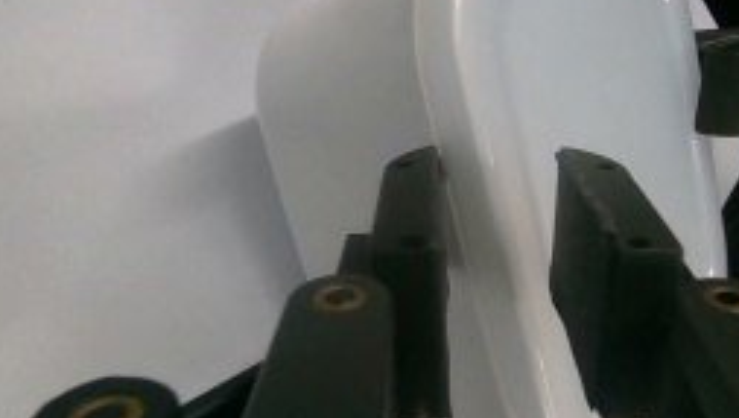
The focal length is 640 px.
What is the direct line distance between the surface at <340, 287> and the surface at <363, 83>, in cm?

6.8cm

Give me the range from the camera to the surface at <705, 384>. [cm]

6.2cm

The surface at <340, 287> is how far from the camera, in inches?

3.1in

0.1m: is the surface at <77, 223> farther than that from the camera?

yes

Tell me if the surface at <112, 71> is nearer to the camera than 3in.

no

